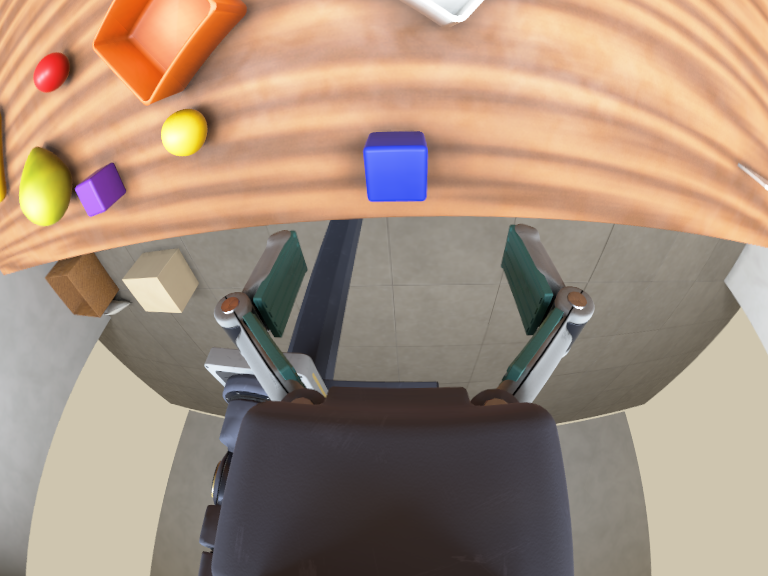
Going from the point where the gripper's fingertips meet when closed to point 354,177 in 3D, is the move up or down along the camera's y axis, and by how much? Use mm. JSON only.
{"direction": "up", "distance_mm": 78}

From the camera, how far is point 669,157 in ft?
0.603

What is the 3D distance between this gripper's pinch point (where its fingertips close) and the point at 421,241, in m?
1.282

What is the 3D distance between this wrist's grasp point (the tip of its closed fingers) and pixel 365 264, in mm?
1385

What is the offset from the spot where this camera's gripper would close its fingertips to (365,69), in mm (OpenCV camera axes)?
(-22, -144, 45)

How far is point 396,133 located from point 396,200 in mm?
55

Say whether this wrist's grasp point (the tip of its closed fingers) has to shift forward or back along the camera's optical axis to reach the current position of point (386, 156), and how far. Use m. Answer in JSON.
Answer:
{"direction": "forward", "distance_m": 0.054}

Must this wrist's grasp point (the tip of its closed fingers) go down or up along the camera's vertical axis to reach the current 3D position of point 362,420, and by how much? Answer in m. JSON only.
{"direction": "down", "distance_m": 0.046}

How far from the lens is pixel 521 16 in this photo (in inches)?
5.31

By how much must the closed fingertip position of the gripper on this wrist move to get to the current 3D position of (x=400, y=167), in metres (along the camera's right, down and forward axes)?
(0.003, -0.064, 0.060)

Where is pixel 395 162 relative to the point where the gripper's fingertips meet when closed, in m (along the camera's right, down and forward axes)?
(-0.001, -0.067, 0.057)

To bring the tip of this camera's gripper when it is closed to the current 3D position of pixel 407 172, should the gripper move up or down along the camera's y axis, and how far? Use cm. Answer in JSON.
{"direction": "up", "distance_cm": 6.2}

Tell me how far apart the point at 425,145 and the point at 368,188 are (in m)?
0.052

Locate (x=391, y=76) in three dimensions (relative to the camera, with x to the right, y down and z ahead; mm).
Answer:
(6, -159, 183)

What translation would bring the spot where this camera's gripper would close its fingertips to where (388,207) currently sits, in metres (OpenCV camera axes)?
(-0.004, -0.055, 0.134)

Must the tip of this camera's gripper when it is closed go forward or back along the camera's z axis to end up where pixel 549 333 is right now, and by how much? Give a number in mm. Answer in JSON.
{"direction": "back", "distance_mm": 55}

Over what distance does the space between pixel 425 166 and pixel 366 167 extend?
0.041 m

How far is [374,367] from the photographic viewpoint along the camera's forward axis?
226.5 cm

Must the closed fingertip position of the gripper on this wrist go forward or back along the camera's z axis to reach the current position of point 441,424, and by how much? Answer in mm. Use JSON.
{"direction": "back", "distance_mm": 83}

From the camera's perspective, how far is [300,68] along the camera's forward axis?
178 mm
